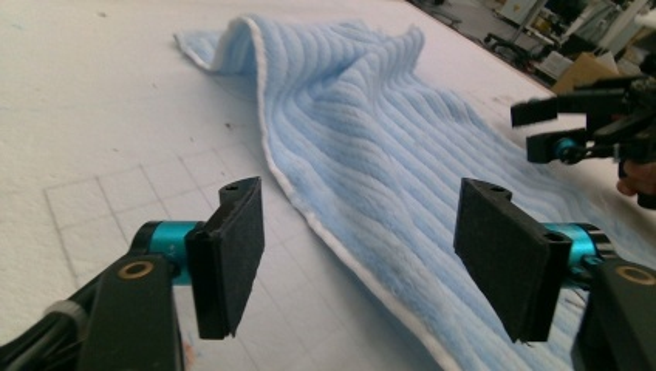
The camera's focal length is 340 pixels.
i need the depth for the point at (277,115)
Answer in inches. 9.0 in
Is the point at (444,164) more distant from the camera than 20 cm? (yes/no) Yes
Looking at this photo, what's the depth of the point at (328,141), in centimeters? 22.4 cm
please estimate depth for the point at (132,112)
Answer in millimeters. 196 mm
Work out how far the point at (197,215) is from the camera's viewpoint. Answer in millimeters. 161 mm
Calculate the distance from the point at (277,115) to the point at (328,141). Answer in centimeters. 4.0 cm
